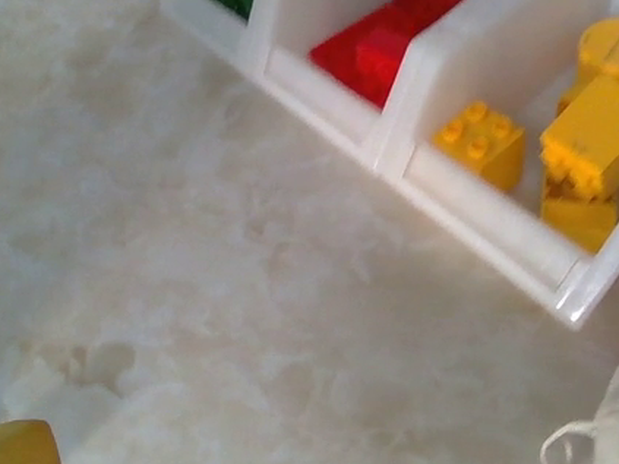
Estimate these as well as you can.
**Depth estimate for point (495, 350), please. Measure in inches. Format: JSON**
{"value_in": 10.0}

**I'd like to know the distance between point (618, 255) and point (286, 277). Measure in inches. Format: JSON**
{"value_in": 6.4}

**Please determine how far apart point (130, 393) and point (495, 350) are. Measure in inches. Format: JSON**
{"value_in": 7.0}

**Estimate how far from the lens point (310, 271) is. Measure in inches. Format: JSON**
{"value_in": 12.0}

